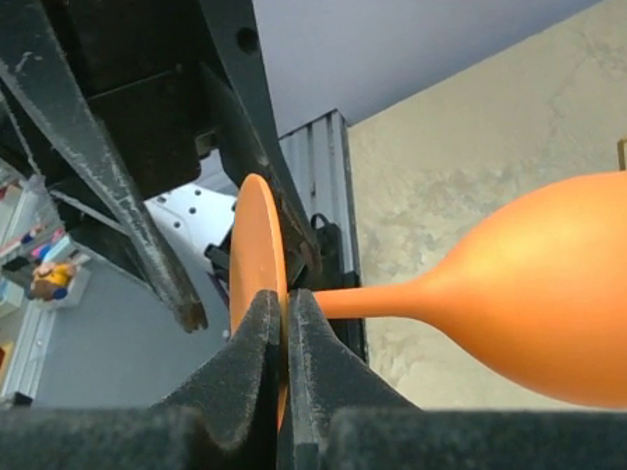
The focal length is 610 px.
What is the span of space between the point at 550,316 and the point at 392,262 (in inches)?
18.60

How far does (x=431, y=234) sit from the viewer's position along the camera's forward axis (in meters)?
0.607

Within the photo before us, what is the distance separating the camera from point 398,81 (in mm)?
766

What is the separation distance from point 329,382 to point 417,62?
2.322ft

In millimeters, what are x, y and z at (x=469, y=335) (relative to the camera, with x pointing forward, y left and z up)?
(155, -39, -25)

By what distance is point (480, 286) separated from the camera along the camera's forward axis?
15.3 cm

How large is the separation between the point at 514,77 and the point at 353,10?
19.4 centimetres

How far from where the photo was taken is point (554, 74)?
2.079 feet

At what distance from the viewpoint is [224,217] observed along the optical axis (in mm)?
528

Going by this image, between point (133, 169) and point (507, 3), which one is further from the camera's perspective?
point (507, 3)

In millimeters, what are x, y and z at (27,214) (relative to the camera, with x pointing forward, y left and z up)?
(1306, 629, 44)

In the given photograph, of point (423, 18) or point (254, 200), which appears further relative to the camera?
point (423, 18)

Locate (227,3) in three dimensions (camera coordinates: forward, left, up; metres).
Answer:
(0.203, 0.029, 0.078)

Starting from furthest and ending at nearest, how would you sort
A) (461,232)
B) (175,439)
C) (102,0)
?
1. (461,232)
2. (102,0)
3. (175,439)

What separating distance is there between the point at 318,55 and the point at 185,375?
1.341 feet

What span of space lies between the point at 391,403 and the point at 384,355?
19.37 inches

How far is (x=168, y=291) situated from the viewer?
181 millimetres

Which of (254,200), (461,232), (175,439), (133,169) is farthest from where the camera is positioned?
(461,232)

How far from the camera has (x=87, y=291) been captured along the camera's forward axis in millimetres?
900

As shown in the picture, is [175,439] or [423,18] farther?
[423,18]

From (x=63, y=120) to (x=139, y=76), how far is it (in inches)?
1.83

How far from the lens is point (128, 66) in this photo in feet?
0.701

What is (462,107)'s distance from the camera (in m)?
0.684
